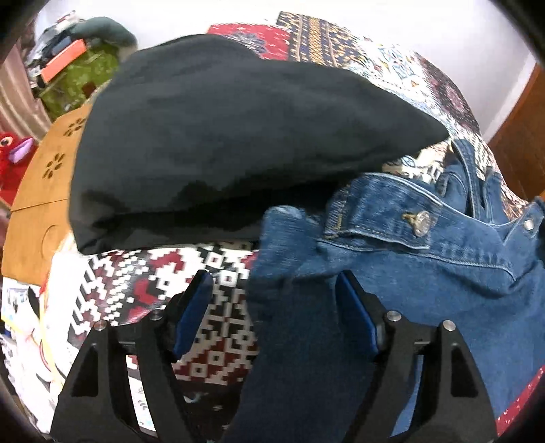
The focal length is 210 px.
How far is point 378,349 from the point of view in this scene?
5.8 cm

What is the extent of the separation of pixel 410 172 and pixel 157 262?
22.6cm

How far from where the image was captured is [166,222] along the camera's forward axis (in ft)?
0.341

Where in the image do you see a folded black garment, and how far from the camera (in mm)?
(238,136), 77 mm

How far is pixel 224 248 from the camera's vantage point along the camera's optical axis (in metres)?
0.138

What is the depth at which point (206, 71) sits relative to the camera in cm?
8.6

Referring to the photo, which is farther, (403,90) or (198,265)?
(403,90)

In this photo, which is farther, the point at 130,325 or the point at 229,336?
the point at 229,336

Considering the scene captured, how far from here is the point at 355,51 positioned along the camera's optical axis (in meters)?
0.293

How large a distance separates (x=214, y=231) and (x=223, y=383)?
96 millimetres

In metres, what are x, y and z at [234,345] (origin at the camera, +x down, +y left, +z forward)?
(0.075, 0.024, 0.109)

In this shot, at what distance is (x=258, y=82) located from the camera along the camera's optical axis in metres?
0.083

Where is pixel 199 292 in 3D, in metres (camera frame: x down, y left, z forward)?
(0.034, 0.035, 0.092)

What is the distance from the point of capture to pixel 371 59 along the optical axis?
11.37 inches

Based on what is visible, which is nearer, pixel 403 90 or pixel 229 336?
pixel 229 336

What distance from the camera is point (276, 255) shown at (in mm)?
90

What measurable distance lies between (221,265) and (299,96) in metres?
0.109

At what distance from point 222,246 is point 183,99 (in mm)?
95
